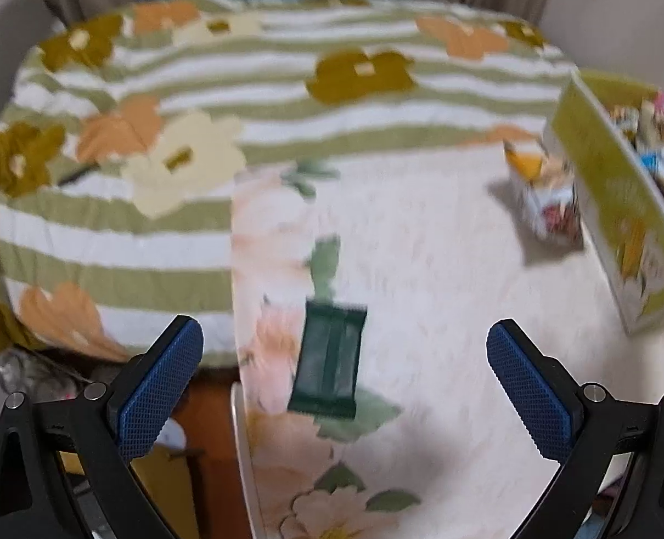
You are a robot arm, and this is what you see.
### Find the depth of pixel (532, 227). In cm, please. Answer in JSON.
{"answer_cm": 29.2}

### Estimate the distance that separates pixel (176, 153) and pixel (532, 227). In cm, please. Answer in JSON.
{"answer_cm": 64.1}

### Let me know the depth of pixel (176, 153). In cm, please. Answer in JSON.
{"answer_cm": 61.2}

